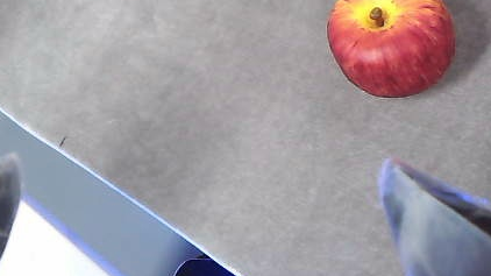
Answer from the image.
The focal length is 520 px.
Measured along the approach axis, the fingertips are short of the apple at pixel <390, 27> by 16.8 cm.
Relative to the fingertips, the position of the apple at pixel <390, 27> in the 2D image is higher.
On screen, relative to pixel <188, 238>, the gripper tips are higher.
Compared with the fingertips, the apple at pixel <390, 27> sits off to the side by 10.4 cm to the right.
